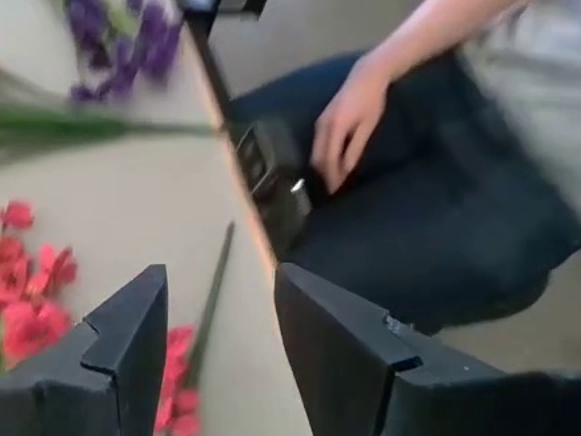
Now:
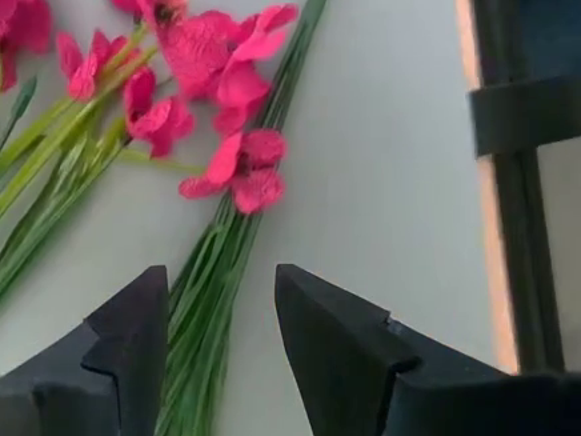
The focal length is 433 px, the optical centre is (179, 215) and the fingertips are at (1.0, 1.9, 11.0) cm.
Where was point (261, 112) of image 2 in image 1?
[184, 381]
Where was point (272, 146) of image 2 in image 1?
[190, 401]
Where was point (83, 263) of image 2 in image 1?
out of view
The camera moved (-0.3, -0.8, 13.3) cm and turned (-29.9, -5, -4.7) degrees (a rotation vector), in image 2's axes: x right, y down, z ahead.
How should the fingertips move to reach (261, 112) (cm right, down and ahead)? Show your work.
Same point in image 1: (184, 381)
Lens distortion: small
With the camera's turn undone = (184, 381) rotated by (29.9, 5, 4.7) degrees = (218, 149)
Disparity in x = 218 - 261 = -43 px
Pixels from centre = 218 - 179 = 39 px
Depth = (focal length × move right - pixels from centre × move ahead) / disparity = (433 × (-0.3) - 39 × 13.3) / (-43) = (-129.9 - 518.7) / (-43) = -648.6 / (-43) = 15.1 cm
Right of the camera = (x - centre x) × depth / focal length = (261 - 179) × 15.1 / 433 = 2.9 cm
Down from the camera = (y - centre y) × depth / focal length = (112 - 215) × 15.1 / 433 = -3.6 cm
From the fingertips = (right, down, depth) - fingertips = (2.9, -3.6, 15.1) - (1.0, 1.9, 11.0) = (1.9, -5.5, 4.1) cm
If I closed now, would that point be between the fingertips? no
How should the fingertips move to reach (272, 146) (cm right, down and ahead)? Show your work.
Same point in image 1: (190, 401)
Lens distortion: small
With the camera's turn undone = (190, 401) rotated by (29.9, 5, 4.7) degrees = (221, 167)
Disparity in x = 221 - 272 = -51 px
Pixels from centre = 221 - 179 = 42 px
Depth = (focal length × move right - pixels from centre × move ahead) / disparity = (433 × (-0.3) - 42 × 13.3) / (-51) = (-129.9 - 558.6) / (-51) = -688.5 / (-51) = 13.5 cm
Right of the camera = (x - centre x) × depth / focal length = (272 - 179) × 13.5 / 433 = 2.9 cm
Down from the camera = (y - centre y) × depth / focal length = (146 - 215) × 13.5 / 433 = -2.2 cm
From the fingertips = (right, down, depth) - fingertips = (2.9, -2.2, 13.5) - (1.0, 1.9, 11.0) = (1.9, -4.1, 2.5) cm
If I closed now, would that point be between the fingertips? no
